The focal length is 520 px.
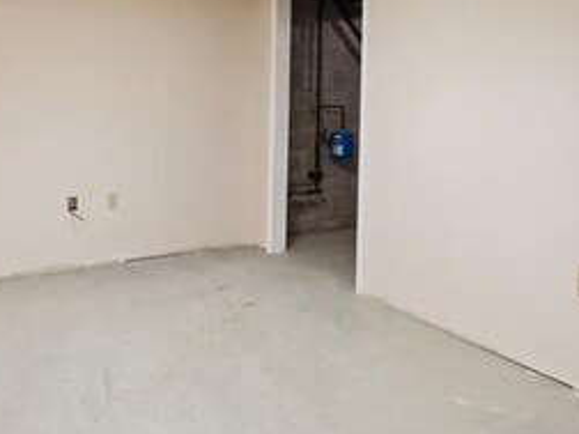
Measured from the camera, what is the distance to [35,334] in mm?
2753

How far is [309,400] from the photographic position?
7.79ft

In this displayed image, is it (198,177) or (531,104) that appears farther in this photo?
(198,177)

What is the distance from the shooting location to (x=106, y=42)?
3.58 m

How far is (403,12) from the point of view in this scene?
3.08 m

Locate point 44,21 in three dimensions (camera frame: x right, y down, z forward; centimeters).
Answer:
(-173, -138, 329)

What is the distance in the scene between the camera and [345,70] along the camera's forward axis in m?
5.33

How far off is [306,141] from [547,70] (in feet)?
9.53

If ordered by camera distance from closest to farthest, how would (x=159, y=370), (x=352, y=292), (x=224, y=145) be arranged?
(x=159, y=370)
(x=352, y=292)
(x=224, y=145)

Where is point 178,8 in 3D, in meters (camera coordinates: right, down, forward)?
(-0.91, -1.69, 3.87)

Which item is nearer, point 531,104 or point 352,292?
point 531,104

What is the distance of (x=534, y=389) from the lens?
103 inches

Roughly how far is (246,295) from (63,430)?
1.62m

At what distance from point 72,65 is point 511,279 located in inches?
120

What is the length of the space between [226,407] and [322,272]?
1914mm

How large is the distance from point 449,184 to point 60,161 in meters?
2.58

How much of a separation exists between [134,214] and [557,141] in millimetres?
2865

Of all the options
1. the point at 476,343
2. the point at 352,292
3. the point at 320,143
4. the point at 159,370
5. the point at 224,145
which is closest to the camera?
the point at 159,370

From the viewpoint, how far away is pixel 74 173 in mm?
3653

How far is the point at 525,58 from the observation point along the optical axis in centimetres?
256

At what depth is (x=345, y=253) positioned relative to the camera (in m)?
4.62

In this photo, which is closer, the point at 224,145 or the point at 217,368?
the point at 217,368

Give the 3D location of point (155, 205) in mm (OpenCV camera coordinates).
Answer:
(-1104, -126, 4112)
